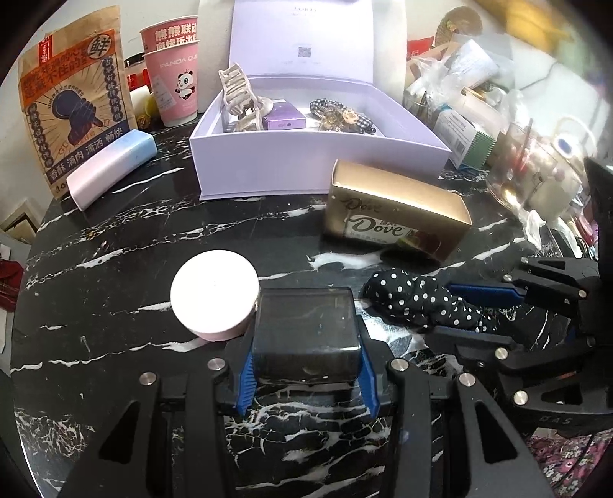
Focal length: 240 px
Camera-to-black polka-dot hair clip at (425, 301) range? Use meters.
0.123

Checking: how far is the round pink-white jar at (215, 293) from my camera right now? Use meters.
0.116

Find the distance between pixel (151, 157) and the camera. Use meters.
0.220

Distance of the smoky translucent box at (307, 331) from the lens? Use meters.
0.093

